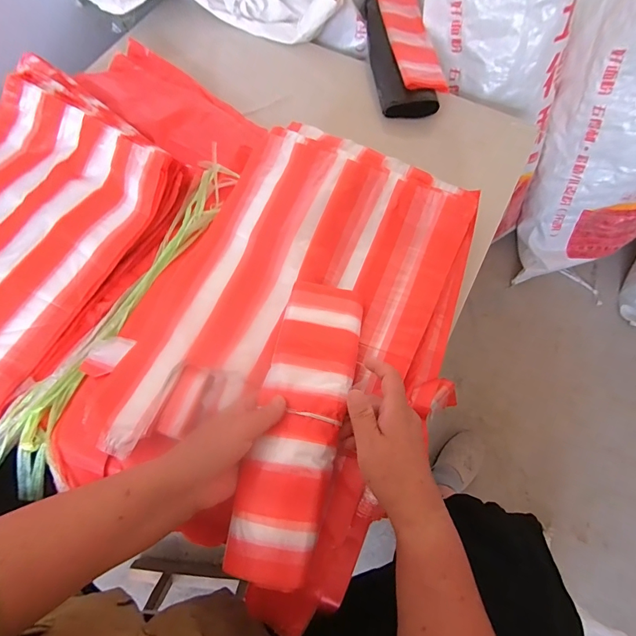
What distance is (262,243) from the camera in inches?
18.96

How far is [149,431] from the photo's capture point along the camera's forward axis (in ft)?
1.347

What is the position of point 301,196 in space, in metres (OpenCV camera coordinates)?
(-0.021, -0.154, 0.481)

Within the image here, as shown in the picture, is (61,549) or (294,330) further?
(294,330)

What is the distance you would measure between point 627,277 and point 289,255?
95.9cm

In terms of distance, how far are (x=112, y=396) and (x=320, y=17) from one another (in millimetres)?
706

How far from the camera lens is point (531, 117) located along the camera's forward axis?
71.0cm

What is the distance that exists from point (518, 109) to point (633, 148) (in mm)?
227

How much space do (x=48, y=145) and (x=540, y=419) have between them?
3.540ft

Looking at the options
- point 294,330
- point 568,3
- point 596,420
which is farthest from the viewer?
point 596,420

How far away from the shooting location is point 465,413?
0.889 meters

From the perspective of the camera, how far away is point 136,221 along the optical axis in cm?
50.8

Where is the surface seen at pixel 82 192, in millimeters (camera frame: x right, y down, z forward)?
(-320, -168, 528)

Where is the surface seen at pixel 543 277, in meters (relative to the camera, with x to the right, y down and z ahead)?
(0.614, -0.106, 0.968)

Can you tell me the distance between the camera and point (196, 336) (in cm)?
45.2

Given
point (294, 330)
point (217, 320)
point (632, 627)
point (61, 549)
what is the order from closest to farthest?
point (61, 549), point (294, 330), point (217, 320), point (632, 627)

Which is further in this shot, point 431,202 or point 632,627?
point 632,627

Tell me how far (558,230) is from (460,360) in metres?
0.387

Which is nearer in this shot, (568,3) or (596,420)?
(568,3)

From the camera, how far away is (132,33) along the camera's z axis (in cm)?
75.8

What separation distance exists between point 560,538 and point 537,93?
34.96 inches

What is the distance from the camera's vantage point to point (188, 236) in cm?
52.2

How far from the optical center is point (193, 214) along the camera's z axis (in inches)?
20.76
